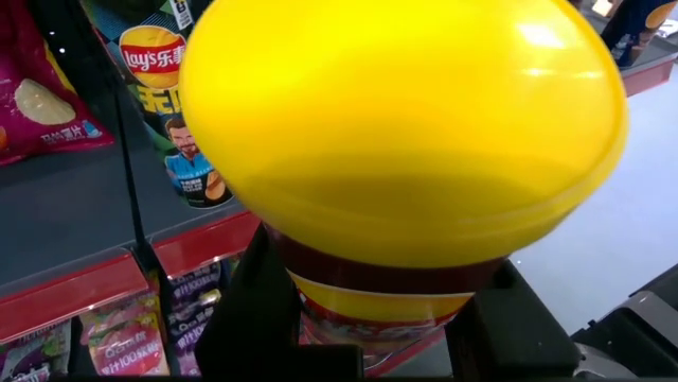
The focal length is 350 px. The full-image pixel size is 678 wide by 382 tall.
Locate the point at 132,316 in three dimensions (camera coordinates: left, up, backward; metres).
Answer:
(0.387, -0.224, -0.638)

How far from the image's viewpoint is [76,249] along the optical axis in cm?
30.4

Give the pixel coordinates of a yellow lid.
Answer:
(403,117)

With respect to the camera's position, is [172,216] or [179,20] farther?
[172,216]

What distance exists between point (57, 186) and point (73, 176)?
0.017 m

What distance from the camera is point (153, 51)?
228 millimetres

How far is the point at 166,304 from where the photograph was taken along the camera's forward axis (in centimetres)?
68.3

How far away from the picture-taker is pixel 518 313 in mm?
74

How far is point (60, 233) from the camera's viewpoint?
31.6cm

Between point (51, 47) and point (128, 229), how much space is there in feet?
0.922

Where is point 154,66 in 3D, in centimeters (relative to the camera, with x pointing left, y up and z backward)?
(12.8, 9.0, -23.5)

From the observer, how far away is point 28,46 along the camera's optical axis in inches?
15.02

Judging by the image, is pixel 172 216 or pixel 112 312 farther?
pixel 112 312

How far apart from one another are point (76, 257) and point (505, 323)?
1.148 feet

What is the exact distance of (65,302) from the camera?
29.3cm

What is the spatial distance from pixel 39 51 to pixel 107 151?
136 millimetres

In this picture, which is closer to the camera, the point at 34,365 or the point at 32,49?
the point at 32,49

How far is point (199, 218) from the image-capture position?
0.320m
